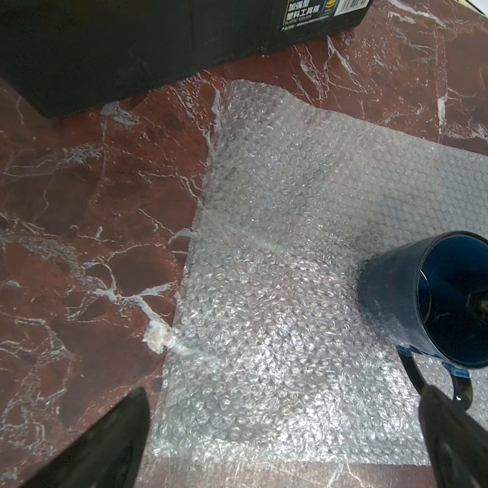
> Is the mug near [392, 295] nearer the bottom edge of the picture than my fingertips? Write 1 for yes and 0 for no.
0
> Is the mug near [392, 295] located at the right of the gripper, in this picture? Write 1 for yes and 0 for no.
1
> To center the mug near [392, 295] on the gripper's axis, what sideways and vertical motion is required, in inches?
right 3.4 / down 1.8
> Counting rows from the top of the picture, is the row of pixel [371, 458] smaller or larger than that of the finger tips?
larger
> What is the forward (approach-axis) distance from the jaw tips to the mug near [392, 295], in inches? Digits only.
4.4
